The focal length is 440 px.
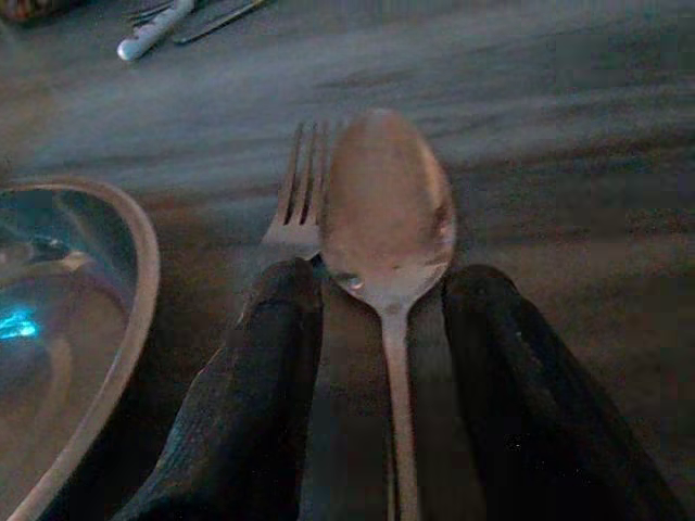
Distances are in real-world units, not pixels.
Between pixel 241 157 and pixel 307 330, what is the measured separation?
0.416ft

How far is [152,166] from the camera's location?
7.97 inches

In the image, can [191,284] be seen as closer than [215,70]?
Yes

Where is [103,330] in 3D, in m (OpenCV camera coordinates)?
(-0.071, 0.022, 0.128)

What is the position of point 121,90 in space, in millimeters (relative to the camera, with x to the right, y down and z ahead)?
(-142, -104, 278)

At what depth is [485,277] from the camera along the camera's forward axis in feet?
0.301

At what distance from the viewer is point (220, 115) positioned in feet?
0.721

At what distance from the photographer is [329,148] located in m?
0.173

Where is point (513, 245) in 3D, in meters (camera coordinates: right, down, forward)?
(0.047, -0.002, 0.121)

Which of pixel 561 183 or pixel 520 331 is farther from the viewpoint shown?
pixel 561 183

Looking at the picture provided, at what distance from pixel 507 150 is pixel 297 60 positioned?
0.474ft

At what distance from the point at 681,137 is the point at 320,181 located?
11.5 cm

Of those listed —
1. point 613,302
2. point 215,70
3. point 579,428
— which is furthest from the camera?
point 215,70

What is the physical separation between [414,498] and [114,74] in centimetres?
32.2

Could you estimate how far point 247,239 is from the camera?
0.487 ft

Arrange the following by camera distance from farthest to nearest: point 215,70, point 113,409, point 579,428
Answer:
point 215,70, point 113,409, point 579,428

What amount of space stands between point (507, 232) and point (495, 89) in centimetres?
8.0

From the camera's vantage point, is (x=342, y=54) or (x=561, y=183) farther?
(x=342, y=54)

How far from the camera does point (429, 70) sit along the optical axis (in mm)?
199

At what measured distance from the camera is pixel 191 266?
0.145 metres

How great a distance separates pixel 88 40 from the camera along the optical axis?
0.353 meters

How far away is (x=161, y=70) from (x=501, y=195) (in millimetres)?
245

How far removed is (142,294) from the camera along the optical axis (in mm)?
102
